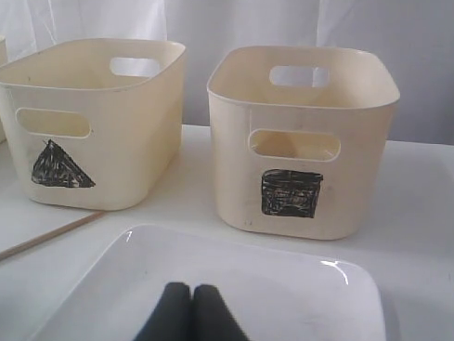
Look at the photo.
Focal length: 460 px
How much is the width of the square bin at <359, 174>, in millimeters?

around 150 mm

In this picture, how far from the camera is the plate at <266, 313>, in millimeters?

around 364 mm

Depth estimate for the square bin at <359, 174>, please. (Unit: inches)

around 15.7 in

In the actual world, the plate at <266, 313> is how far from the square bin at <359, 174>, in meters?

around 0.146 m

